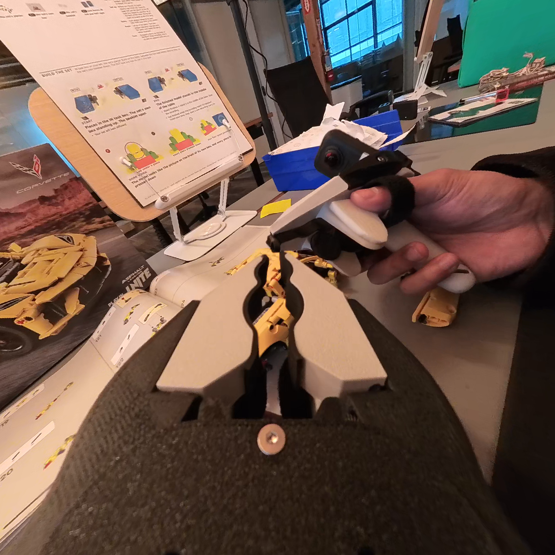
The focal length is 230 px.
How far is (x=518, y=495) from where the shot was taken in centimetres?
11.7

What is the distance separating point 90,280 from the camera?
0.387m

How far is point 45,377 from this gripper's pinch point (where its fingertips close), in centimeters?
42.8

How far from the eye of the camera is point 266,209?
1.959 feet

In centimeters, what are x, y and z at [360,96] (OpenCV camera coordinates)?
(162.9, -354.2, 454.7)

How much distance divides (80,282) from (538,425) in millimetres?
532

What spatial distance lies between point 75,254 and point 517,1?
1516mm

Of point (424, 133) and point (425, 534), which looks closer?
point (425, 534)

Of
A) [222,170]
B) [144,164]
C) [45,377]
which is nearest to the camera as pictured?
[45,377]

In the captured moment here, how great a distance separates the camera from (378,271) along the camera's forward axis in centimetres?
19.6

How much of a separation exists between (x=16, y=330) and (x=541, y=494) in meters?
0.535

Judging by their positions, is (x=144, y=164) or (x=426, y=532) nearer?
(x=426, y=532)

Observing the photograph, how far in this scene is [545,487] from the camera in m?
0.115

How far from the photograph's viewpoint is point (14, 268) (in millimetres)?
319

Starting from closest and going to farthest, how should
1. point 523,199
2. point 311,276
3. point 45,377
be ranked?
1. point 311,276
2. point 523,199
3. point 45,377

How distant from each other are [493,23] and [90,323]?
1566 millimetres

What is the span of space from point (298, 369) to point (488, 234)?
19.1 cm

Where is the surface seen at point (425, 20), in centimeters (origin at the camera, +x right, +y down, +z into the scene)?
(62.7, -108.9, 98.7)

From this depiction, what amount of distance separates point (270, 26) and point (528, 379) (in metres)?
6.363

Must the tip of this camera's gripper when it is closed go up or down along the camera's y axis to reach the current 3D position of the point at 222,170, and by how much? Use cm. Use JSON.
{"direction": "up", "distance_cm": 20.4}

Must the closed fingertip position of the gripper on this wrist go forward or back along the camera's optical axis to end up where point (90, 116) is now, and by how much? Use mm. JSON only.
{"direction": "forward", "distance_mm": 228}

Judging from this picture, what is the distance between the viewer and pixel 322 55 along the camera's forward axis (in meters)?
3.509

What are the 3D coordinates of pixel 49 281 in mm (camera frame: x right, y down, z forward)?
(-340, 7, 348)

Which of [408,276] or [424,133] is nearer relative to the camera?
[408,276]

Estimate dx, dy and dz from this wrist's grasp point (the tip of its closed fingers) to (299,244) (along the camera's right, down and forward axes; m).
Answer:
(0.017, -0.010, 0.023)

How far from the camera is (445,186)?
6.42 inches

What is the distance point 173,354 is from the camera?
7.3 centimetres
